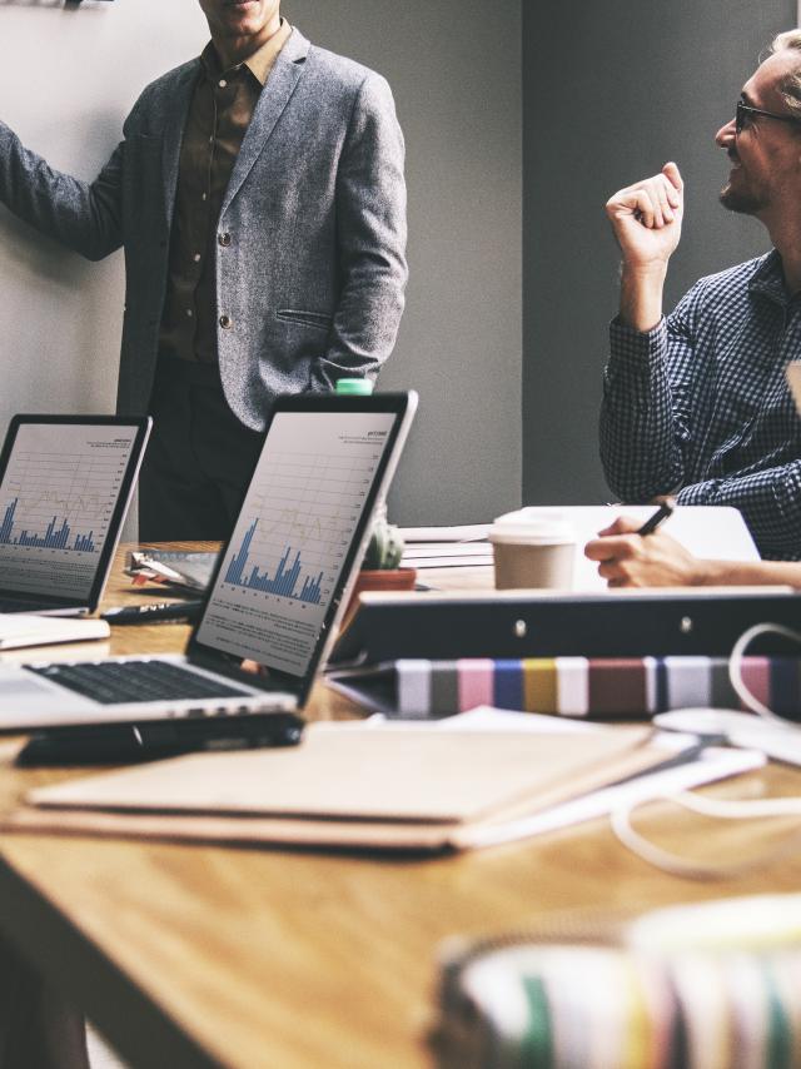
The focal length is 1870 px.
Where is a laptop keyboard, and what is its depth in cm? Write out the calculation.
Pixel: (134, 681)
Edge pixels: (29, 671), (249, 694)
Apparent size = √((249 - 29)² + (694 - 671)²) = 221 px
Physical size ≈ 16.5 cm
Depth = focal length × physical size / apparent size = 1870 × 16.5 / 221 = 139.6 cm
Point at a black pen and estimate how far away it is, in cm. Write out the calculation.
Pixel: (153, 612)
Edge pixels: (102, 616), (202, 606)
Apparent size = √((202 - 102)² + (616 - 606)²) = 100 px
Physical size ≈ 9.7 cm
Depth = focal length × physical size / apparent size = 1870 × 9.7 / 100 = 181.4 cm
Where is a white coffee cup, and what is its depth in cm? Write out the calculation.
Pixel: (533, 550)
Edge pixels: (489, 536), (573, 562)
Apparent size = √((573 - 489)² + (562 - 536)²) = 88 px
Physical size ≈ 7.6 cm
Depth = focal length × physical size / apparent size = 1870 × 7.6 / 88 = 161.5 cm
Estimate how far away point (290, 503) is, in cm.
148.1
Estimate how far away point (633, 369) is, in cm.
244.7
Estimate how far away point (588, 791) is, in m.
1.14
